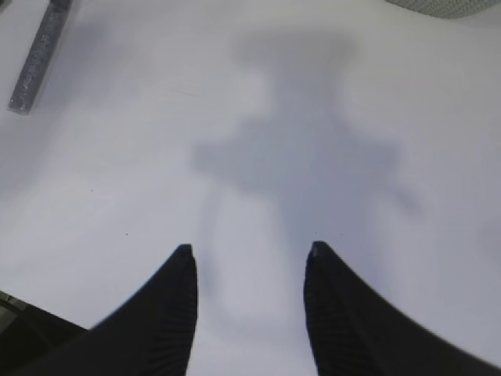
Q: Which way, up or down in its own camera frame, should the end effector shift to point directly at the silver glitter glue tube located at (49,31)?
A: up
Q: Is it a move to the right to line the TCP up with the silver glitter glue tube located at (49,31)? Write 1 for yes and 0 for no.
A: 0
Q: How far away along the pointing direction is the silver glitter glue tube located at (49,31) from the gripper fingertips? [centimeters]
A: about 26.2 centimeters
